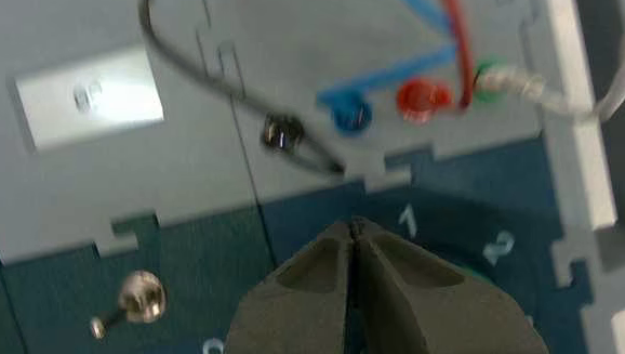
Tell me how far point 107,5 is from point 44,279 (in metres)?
0.100

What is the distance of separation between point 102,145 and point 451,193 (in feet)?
0.401

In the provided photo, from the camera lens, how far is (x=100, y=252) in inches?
6.60

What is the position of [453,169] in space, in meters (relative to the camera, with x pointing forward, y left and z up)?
(0.155, -0.048, 0.003)

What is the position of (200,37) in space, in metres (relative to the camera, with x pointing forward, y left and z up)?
(0.154, 0.038, 0.048)

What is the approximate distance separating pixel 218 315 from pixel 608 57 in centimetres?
16.5

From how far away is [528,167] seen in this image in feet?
0.503

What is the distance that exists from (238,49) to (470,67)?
0.078 m

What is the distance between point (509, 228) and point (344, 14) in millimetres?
92

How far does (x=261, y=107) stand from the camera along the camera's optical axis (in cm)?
15.7

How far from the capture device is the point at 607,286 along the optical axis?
157mm

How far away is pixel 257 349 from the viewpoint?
0.072 metres

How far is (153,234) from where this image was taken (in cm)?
16.5

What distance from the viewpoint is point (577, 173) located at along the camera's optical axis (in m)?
0.152

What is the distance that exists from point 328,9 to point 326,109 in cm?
3.3

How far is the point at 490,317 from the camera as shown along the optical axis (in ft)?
0.251

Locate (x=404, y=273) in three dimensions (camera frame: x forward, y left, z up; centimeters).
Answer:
(9.6, -1.9, -2.0)

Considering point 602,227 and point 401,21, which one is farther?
point 602,227

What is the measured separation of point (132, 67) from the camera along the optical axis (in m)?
0.158

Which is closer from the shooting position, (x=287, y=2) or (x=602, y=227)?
(x=287, y=2)
